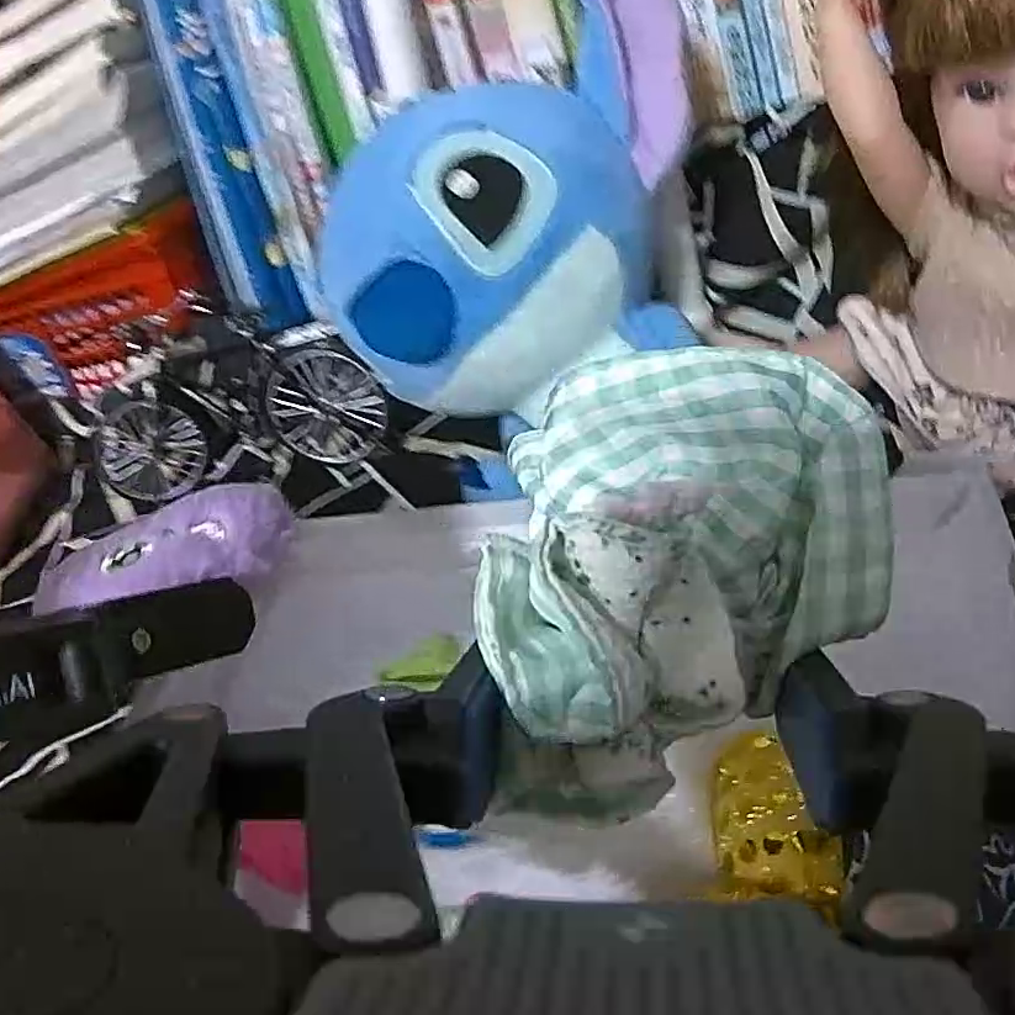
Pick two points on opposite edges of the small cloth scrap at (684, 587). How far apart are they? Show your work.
Actual size: about 6.2 cm
Edges: (665, 352), (696, 730)
Size in the image = sqrt((696 - 665)^2 + (730 - 352)^2) = 379 px
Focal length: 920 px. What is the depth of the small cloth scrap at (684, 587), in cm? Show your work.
Depth = focal length * actual size / size in the image = 920 * 6.2 / 379 = 15.1 cm
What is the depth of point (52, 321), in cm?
49.0
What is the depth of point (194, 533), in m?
0.220
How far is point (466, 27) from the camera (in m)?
0.406
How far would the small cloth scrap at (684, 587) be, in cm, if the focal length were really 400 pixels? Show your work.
Depth = focal length * actual size / size in the image = 400 * 6.2 / 379 = 6.5 cm
